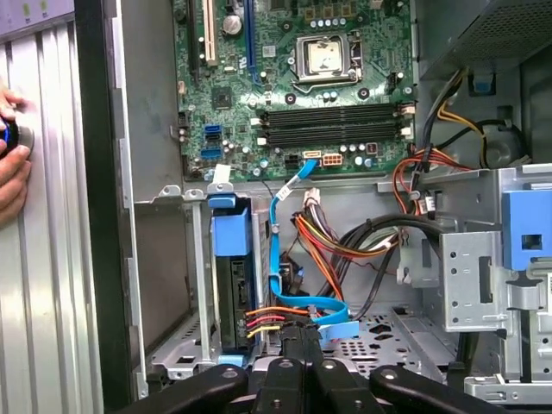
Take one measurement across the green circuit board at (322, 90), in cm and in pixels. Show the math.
Physical size ~ 24.6 cm
Opposite edges: (178, 90), (414, 90)
Size in the image = 414 - 178 = 236 px
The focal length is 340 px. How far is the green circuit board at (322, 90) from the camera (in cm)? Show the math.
Distance from the camera = focal length * physical size / size in the image = 340 * 24.6 / 236 = 35.4 cm
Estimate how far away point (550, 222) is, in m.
0.193
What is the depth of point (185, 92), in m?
0.368
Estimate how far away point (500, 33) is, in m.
0.261
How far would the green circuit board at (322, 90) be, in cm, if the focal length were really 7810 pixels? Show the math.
Distance from the camera = focal length * physical size / size in the image = 7810 * 24.6 / 236 = 814.1 cm
